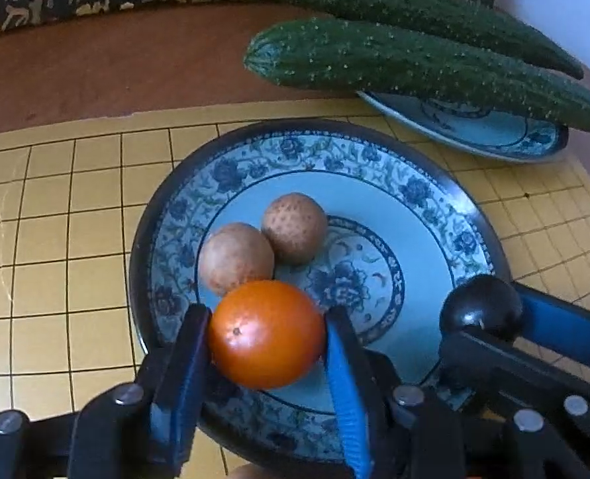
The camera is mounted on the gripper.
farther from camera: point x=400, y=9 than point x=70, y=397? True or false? true
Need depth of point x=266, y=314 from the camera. 4.2 inches from the camera.
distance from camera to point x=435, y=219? 7.0 inches, roughly.
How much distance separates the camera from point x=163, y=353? I'd say 3.8 inches.
